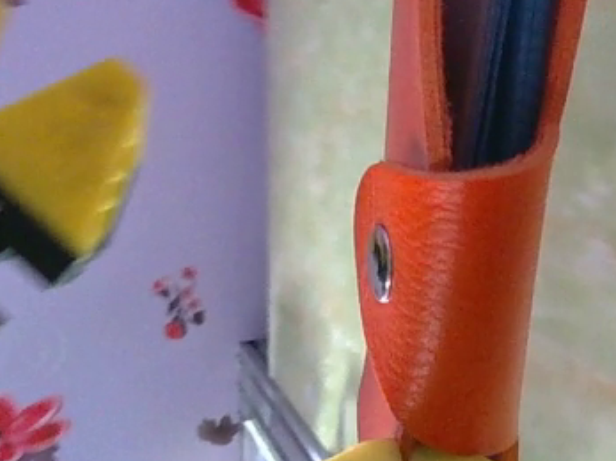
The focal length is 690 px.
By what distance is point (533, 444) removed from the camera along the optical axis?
0.836 ft

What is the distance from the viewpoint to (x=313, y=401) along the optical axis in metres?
0.493

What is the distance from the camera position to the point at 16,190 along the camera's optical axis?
23.7 centimetres

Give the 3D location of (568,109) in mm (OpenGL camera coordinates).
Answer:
(87, 41, -222)

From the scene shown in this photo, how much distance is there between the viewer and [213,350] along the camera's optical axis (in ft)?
2.232

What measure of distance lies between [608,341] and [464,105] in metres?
0.161

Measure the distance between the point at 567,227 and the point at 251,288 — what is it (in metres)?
0.475

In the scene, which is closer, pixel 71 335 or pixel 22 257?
pixel 22 257

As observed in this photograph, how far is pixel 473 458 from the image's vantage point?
0.272ft

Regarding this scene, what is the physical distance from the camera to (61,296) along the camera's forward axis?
627 mm

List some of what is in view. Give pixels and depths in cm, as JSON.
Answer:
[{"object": "card holder", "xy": [487, 133], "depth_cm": 8.1}]

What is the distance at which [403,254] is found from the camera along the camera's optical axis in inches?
3.22

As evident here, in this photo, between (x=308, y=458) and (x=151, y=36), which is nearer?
(x=308, y=458)

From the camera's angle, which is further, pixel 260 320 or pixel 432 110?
pixel 260 320

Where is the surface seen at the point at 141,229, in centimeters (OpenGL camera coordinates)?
(-14.6, 0.1, -63.5)

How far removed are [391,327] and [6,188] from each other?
0.614 ft

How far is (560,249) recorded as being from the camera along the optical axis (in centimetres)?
23.1
